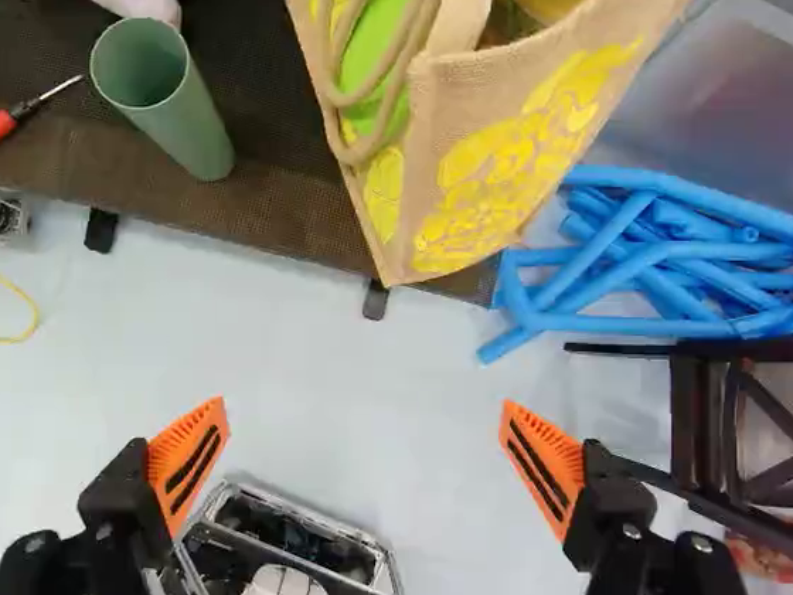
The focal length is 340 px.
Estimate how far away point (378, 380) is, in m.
1.120
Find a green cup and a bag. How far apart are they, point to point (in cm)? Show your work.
Green cup: at (145, 74), depth ≈ 34.6 cm
Bag: at (453, 138), depth ≈ 20.2 cm
Offset in the image plane ≈ 32.3 cm
Depth offset = 34.6 - 20.2 = 14.4 cm
Straight-line distance = √(offset in the image plane² + depth offset²) = √(32.3² + 14.4²) = 35.4 cm
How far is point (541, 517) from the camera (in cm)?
113.2
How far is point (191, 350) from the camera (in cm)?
108.2
